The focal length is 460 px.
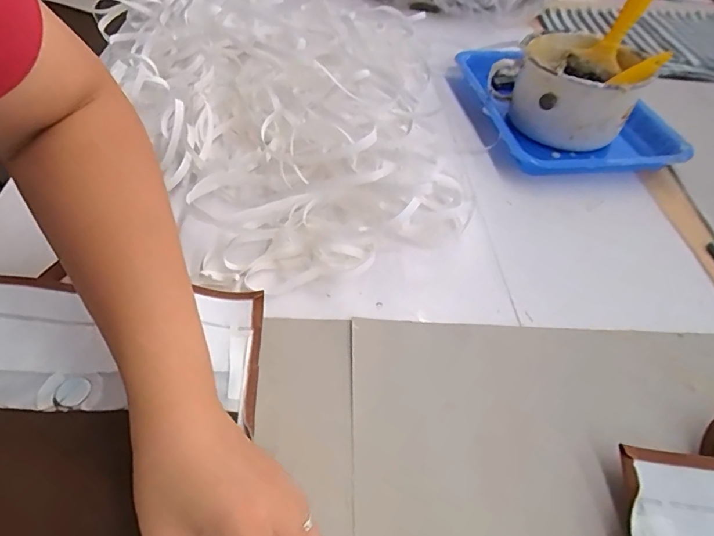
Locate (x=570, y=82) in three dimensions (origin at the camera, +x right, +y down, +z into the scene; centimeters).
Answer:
(21.7, -18.8, 46.8)

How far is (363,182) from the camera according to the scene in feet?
1.286

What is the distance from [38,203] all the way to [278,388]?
0.192 m

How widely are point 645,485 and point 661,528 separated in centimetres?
2.3

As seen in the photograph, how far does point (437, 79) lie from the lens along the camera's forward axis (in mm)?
678

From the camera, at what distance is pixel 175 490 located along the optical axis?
20.9cm

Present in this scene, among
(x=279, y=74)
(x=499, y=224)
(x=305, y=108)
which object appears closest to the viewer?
(x=305, y=108)

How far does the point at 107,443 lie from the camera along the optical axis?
0.906 ft

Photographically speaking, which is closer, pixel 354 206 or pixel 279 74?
pixel 354 206

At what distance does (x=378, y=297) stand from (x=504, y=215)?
195 mm

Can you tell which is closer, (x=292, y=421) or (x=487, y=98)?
(x=292, y=421)

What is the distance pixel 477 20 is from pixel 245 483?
0.838 metres

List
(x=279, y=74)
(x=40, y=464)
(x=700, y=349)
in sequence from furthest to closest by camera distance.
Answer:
(x=279, y=74)
(x=700, y=349)
(x=40, y=464)

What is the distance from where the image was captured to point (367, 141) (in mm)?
396

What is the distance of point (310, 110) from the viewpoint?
430 mm

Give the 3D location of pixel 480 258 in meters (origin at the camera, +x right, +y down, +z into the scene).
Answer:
(0.117, -0.009, 0.432)

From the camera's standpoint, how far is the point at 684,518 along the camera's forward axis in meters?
0.267

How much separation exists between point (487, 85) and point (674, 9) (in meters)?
0.426

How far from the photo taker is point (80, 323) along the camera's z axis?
1.068ft

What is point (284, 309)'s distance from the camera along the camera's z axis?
1.248 feet

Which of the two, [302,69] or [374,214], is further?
[302,69]

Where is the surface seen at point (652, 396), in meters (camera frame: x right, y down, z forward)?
(0.210, 0.091, 0.326)

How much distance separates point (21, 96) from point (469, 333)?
33.5cm
